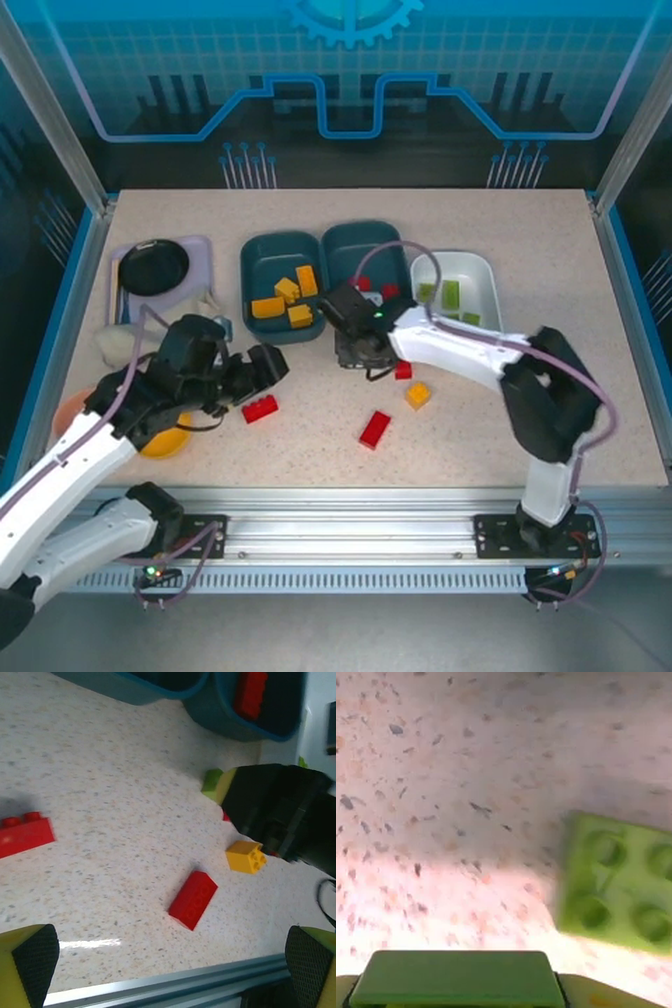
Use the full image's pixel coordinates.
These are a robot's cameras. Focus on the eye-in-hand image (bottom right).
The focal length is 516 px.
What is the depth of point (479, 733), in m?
0.150
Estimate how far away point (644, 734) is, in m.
0.145
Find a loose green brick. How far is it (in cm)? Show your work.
Position in the image: (632, 883)
Opposite edges: (613, 944), (639, 826)
Apparent size = √((639 − 613)² + (944 − 826)²) = 121 px
Real size ≈ 3.1 cm
Distance from the camera = focal length × real size ÷ apparent size = 516 × 3.1 ÷ 121 = 13.2 cm
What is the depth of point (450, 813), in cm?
15.2
